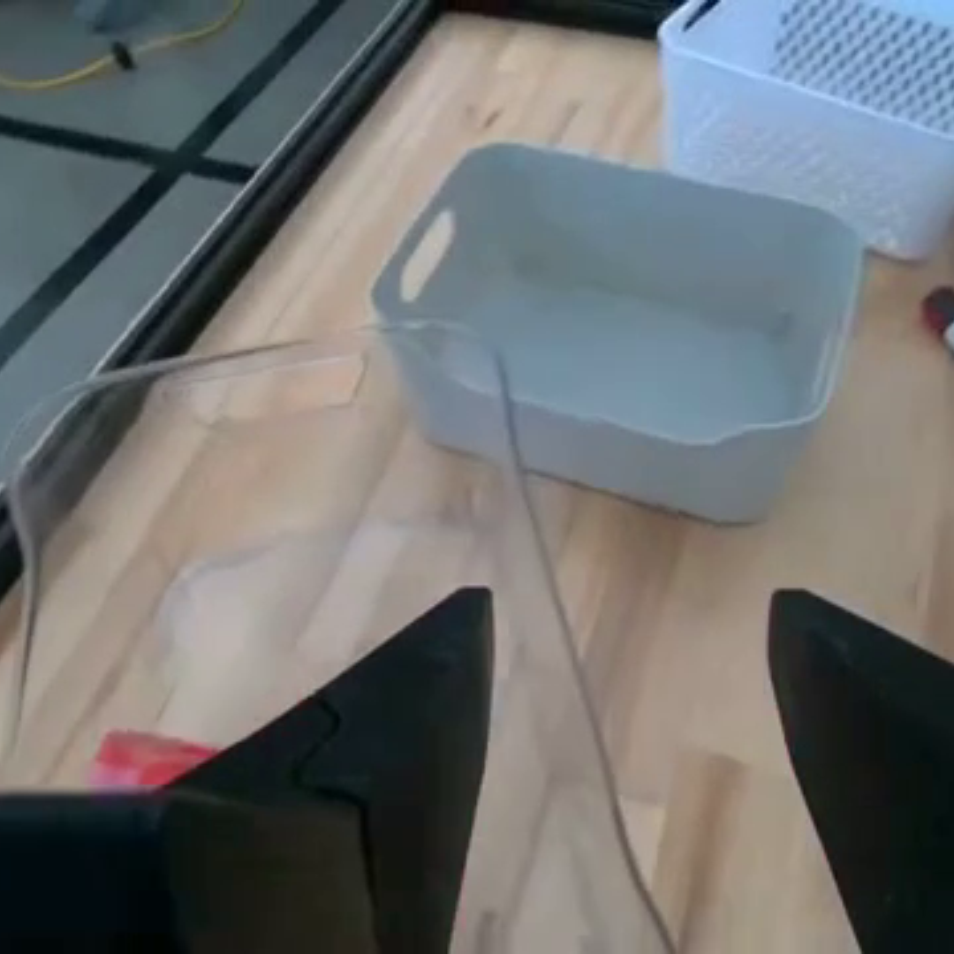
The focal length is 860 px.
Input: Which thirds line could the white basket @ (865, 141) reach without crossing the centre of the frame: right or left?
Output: Right
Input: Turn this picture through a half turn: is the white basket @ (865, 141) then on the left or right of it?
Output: Left
